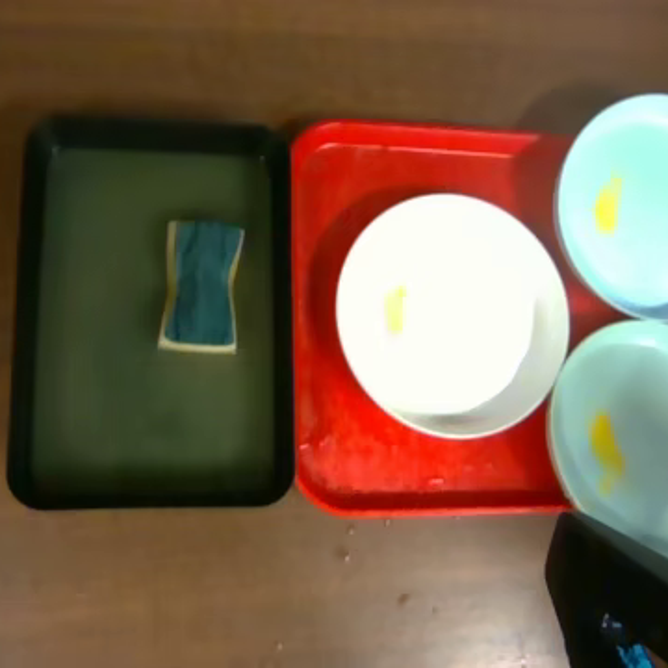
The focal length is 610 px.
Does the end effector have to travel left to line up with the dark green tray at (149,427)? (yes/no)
Yes.
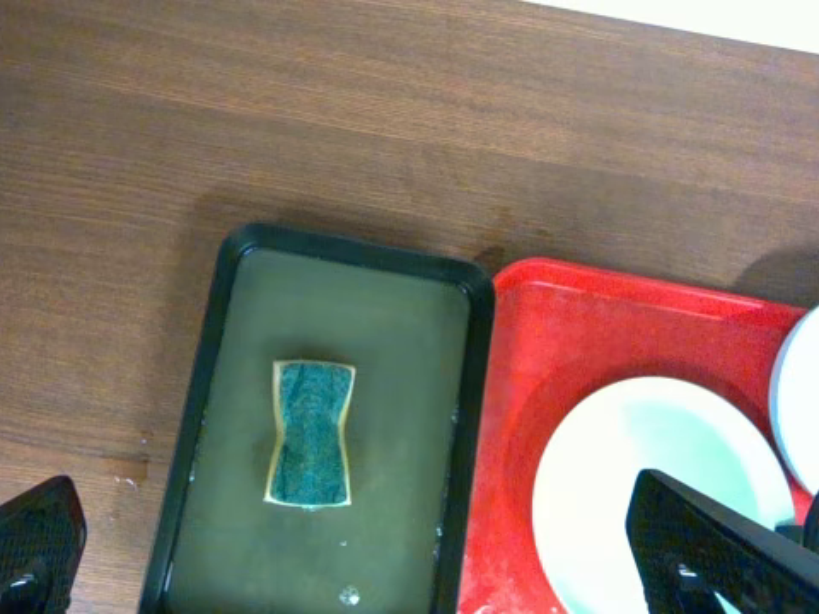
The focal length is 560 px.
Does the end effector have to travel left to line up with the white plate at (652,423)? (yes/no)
No.
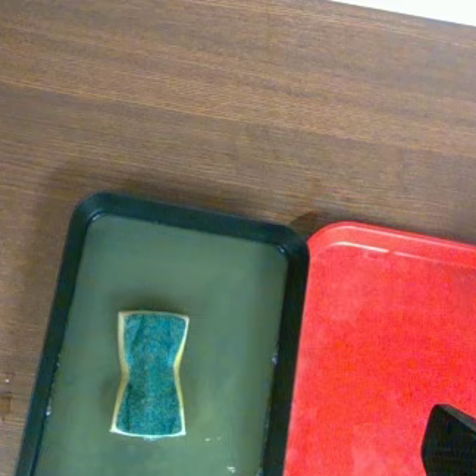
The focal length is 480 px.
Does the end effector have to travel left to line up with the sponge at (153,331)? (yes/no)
Yes.
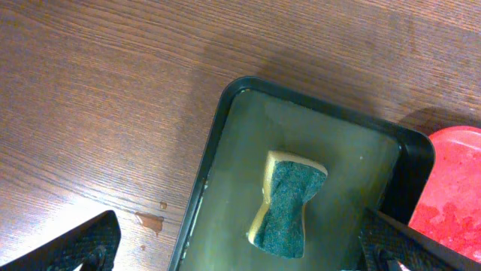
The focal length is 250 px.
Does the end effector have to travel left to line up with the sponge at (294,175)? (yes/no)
No.
